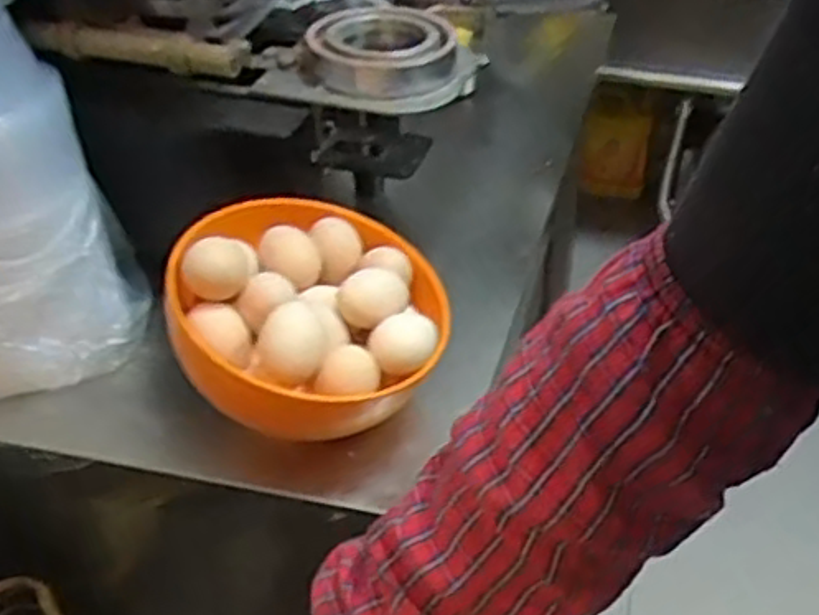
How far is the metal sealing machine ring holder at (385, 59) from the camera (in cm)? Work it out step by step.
Edges: (263, 53), (475, 84)
True size ≈ 18.0 cm
Size in pixels = √((475 - 263)² + (84 - 53)²) = 214 px
Focal length ≈ 920 px
Distance from the camera = focal length · true size / size in pixels = 920 · 18.0 / 214 = 77.4 cm
